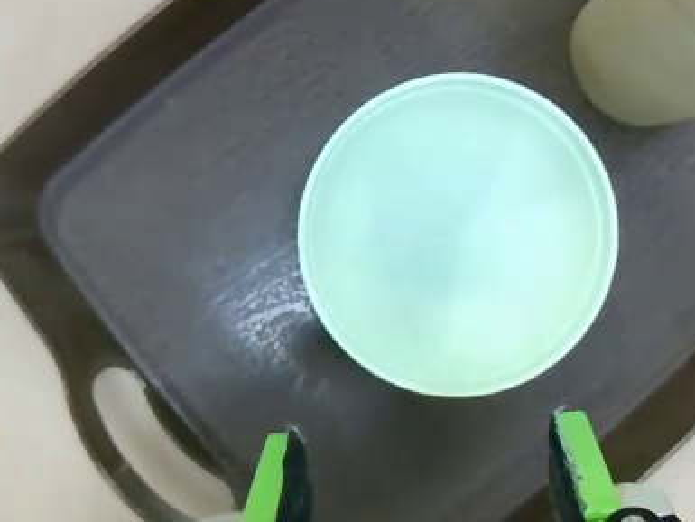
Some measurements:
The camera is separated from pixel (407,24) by 0.28 meters.
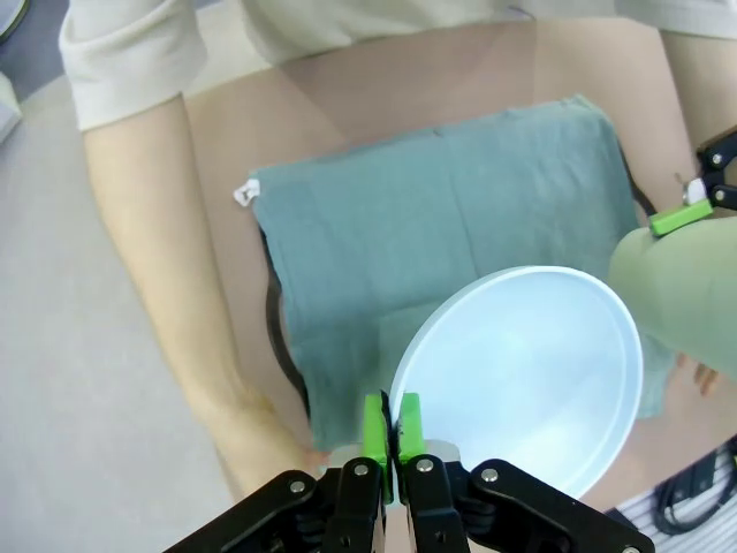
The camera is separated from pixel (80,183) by 1.16 meters.
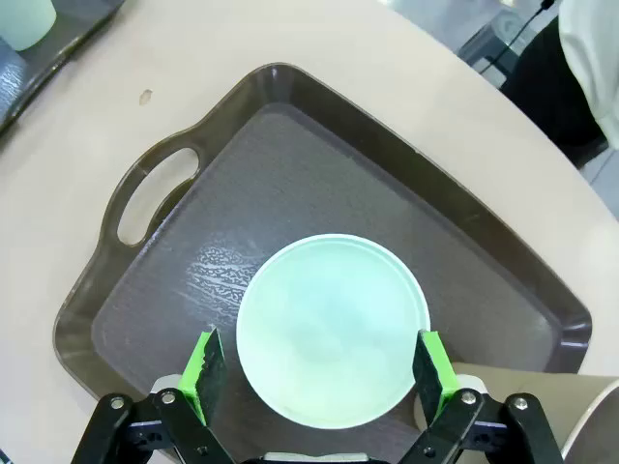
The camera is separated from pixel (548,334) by 0.27 meters.
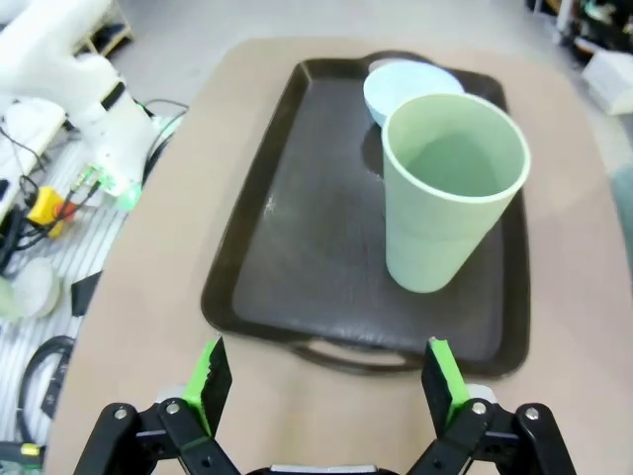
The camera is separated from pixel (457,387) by 0.10 meters.
